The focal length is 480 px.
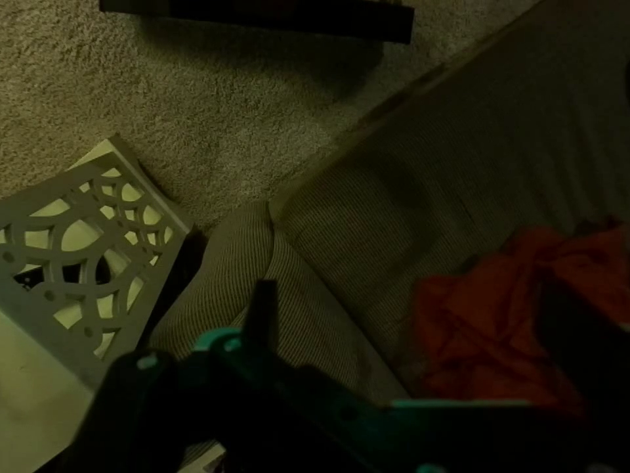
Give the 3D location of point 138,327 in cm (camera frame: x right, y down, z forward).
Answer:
(-24.1, 12.4, 65.9)

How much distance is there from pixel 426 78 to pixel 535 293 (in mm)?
599

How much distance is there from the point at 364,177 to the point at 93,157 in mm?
600

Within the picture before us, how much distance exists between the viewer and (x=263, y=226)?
86.5 centimetres

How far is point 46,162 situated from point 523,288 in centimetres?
104.1

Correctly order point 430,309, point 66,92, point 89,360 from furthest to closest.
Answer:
point 66,92
point 430,309
point 89,360

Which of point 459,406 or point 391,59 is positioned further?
point 391,59

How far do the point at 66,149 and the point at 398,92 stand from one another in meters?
0.782

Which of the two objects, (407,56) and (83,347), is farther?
(407,56)

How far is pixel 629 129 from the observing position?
776 millimetres

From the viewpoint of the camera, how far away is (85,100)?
107.8cm

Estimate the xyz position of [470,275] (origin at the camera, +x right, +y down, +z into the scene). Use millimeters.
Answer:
(266, 67, 823)

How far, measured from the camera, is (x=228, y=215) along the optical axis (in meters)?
1.172

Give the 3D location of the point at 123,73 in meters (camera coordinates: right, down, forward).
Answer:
(-0.423, -0.359, 1.069)

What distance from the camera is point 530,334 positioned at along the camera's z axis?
777 millimetres

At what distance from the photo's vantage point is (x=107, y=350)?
22.54 inches

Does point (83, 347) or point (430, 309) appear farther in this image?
point (430, 309)

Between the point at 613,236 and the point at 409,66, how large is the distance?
59.0 centimetres

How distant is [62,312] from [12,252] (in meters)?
0.084

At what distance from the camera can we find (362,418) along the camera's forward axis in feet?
0.275

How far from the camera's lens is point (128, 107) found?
1092 mm

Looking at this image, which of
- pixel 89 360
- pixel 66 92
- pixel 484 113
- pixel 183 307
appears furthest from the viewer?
pixel 66 92

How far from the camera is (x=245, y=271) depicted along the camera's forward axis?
72.4 centimetres
